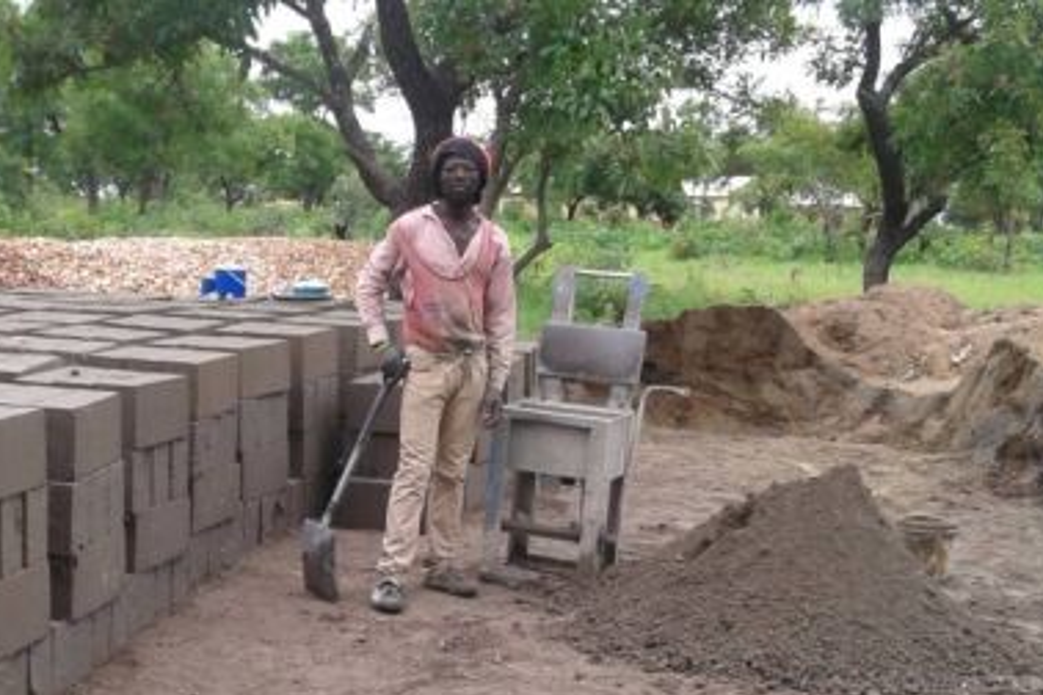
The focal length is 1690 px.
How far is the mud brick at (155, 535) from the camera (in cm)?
652.7
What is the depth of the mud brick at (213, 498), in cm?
722.7
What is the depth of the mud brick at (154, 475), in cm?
647.7
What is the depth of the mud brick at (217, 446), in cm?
713.3
